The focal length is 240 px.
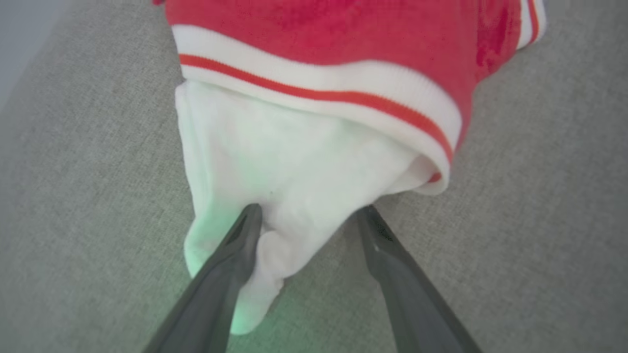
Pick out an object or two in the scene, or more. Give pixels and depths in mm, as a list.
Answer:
- sleeve (294,162): 90 mm

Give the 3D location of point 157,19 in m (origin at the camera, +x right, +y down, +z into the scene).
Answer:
(-0.090, -0.087, 0.136)

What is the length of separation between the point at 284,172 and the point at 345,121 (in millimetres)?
29

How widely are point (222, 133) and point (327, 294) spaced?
0.255 feet

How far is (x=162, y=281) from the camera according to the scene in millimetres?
107

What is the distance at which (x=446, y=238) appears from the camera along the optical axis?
0.314 feet

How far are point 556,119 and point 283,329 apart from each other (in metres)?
0.145

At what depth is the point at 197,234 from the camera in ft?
0.304

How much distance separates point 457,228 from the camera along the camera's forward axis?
96mm

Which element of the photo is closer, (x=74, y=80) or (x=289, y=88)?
(x=289, y=88)

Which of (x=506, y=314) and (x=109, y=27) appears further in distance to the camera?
(x=109, y=27)

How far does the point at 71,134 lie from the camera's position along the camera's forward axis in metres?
0.135

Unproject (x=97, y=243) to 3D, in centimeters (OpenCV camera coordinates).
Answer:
(-10.8, 3.8, 11.7)

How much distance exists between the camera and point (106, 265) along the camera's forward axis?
114 millimetres

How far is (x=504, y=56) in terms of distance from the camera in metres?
0.094

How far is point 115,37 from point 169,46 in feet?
0.154

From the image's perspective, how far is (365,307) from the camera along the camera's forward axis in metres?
0.096
